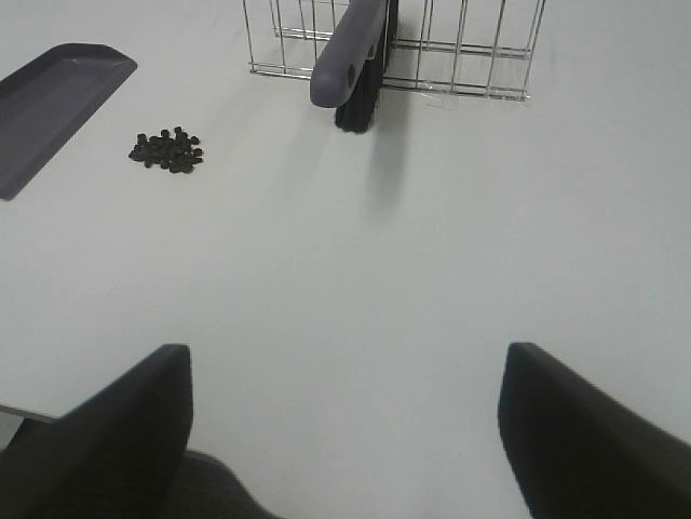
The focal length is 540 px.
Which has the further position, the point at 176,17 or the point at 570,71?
the point at 176,17

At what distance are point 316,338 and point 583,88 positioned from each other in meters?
0.402

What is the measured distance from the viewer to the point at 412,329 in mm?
395

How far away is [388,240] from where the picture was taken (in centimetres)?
44.9

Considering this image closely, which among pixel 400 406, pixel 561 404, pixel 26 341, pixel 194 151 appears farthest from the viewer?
pixel 194 151

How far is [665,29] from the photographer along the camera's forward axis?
2.118ft

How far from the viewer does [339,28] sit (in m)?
0.392

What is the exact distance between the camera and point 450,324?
397 millimetres

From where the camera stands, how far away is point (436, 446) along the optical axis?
342 millimetres

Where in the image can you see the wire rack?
(454, 49)

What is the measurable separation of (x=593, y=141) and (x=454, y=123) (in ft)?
0.433

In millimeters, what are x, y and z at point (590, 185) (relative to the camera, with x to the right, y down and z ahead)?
(218, -49, 485)

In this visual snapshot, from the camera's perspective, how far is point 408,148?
0.522 metres

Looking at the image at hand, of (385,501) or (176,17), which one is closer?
(385,501)

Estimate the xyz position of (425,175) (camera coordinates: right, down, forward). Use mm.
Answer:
(74, -60, 497)

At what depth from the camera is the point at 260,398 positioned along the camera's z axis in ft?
1.196

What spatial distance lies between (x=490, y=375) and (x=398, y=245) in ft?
0.418

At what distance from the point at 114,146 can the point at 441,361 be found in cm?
37.4
